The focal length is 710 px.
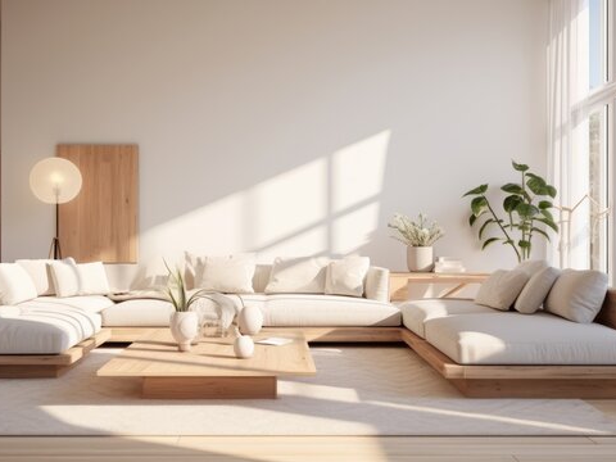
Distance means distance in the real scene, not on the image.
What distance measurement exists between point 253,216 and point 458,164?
7.30ft

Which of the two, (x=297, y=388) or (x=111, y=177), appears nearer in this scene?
(x=297, y=388)

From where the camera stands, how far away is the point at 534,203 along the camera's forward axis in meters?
7.53

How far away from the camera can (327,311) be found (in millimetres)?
6033

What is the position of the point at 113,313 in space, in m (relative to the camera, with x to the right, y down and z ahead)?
(-1.63, 0.69, 5.90)

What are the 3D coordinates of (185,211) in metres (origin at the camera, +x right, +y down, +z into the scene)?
(-1.28, -0.21, 7.39)

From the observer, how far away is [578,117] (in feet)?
22.8

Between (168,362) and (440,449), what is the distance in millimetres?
1603

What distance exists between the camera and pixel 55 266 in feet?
20.3

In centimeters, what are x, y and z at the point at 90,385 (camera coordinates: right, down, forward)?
(-135, 96, 435)

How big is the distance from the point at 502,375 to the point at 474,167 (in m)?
3.84

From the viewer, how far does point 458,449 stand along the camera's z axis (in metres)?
3.16

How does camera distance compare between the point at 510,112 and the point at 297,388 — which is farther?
the point at 510,112

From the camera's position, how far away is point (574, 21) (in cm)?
694

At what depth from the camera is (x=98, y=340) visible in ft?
17.2

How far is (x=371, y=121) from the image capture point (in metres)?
7.53

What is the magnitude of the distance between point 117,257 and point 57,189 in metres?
0.93

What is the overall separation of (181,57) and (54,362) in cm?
401

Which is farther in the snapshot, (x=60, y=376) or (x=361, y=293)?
(x=361, y=293)

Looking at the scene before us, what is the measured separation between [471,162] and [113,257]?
3876mm

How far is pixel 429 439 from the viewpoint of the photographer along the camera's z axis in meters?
3.32
